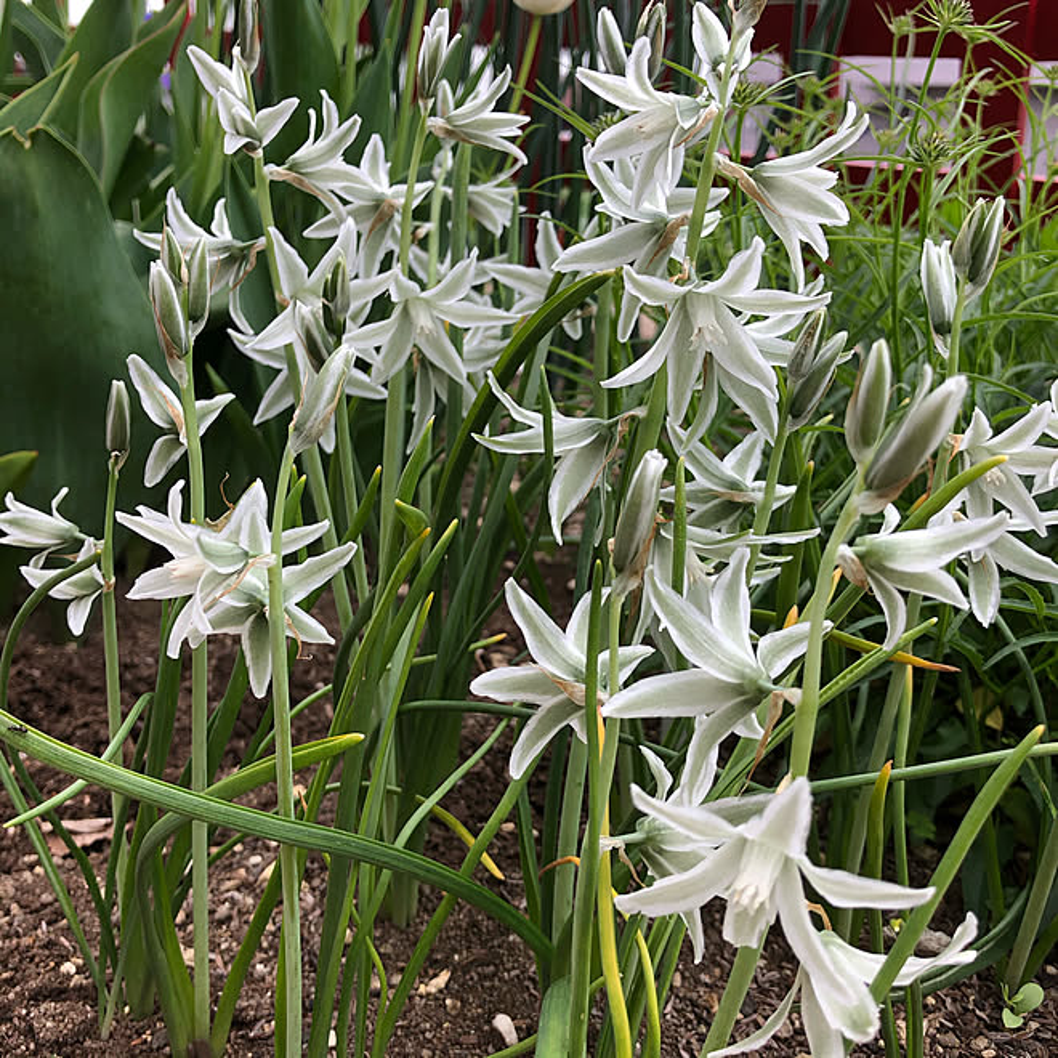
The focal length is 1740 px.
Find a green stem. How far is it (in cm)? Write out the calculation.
Location: (816, 638)
Endpoints: (794, 776), (855, 488)
Size in the image = √((855 − 794)² + (776 − 488)²) = 294 px
Actual size ≈ 5.6 cm
Distance from the camera = focal length × actual size ÷ size in the image = 1740 × 5.6 ÷ 294 = 33.1 cm
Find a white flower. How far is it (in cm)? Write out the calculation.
Location: (765, 885)
Endpoints: (633, 786), (877, 1013)
Size in the image = √((877 − 633)² + (1013 − 786)²) = 333 px
Actual size ≈ 6.1 cm
Distance from the camera = focal length × actual size ÷ size in the image = 1740 × 6.1 ÷ 333 = 31.9 cm
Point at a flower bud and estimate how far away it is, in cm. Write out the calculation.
Location: (637, 521)
Endpoints: (622, 592), (653, 449)
Size in the image = √((653 − 622)² + (592 − 449)²) = 146 px
Actual size ≈ 2.9 cm
Distance from the camera = focal length × actual size ÷ size in the image = 1740 × 2.9 ÷ 146 = 34.6 cm
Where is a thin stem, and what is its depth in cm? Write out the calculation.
Location: (282, 778)
Endpoints: (287, 446), (292, 1057)
Size in the image = √((292 − 287)² + (1057 − 446)²) = 611 px
Actual size ≈ 15.0 cm
Distance from the camera = focal length × actual size ÷ size in the image = 1740 × 15.0 ÷ 611 = 42.7 cm
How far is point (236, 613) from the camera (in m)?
0.41
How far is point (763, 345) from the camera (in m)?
0.45
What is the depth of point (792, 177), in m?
0.43
